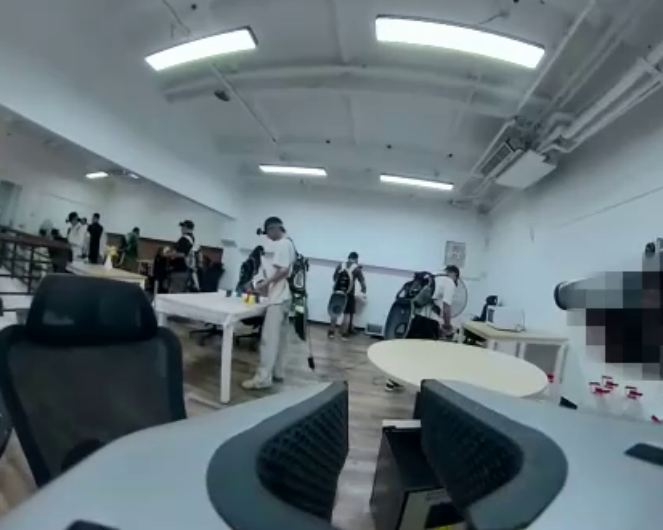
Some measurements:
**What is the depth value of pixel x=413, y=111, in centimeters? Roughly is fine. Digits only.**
345

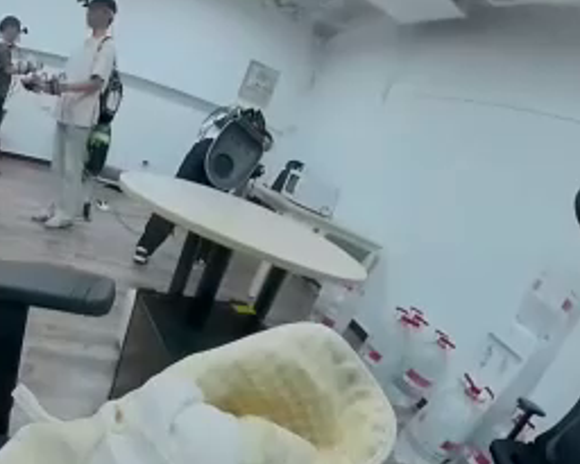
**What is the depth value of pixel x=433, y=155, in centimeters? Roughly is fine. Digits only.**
361

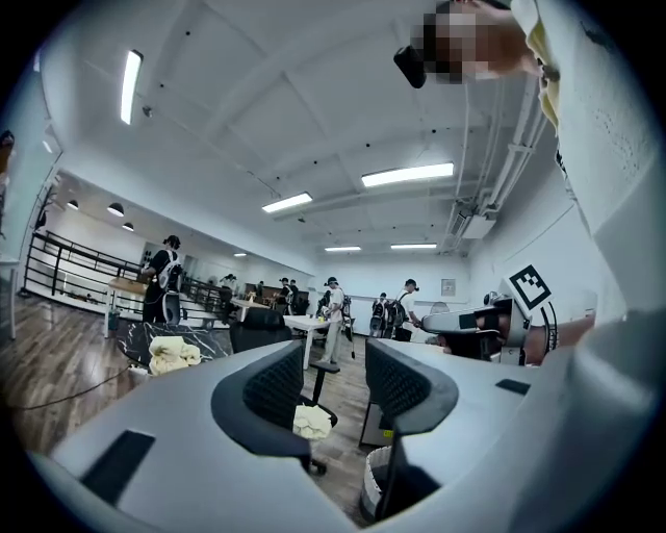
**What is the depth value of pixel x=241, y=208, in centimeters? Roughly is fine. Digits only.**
451

